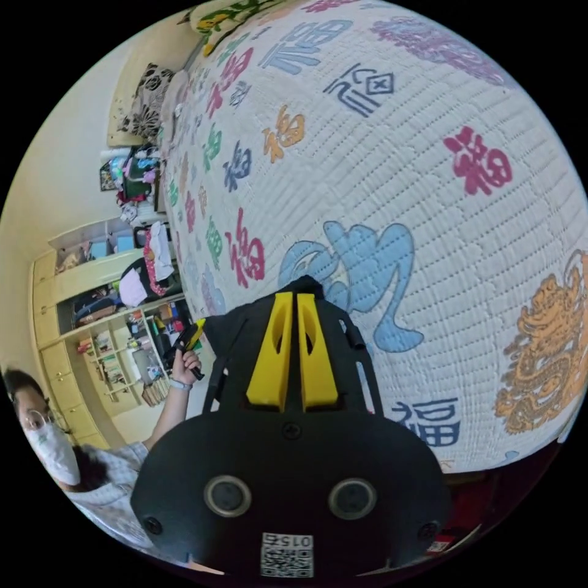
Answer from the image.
Input: State how much farther from the camera the spot at [244, 246] is than the spot at [385, 199].
[A] 29 cm
[B] 14 cm
[C] 62 cm
Output: B
Input: State how much farther from the camera the spot at [278, 280] is than the spot at [384, 193].
[A] 3 cm
[B] 5 cm
[C] 1 cm
[D] 11 cm
Output: D
Input: State how much farther from the camera the spot at [227, 166] is than the spot at [328, 237].
[A] 2 cm
[B] 7 cm
[C] 1 cm
[D] 4 cm
Output: B
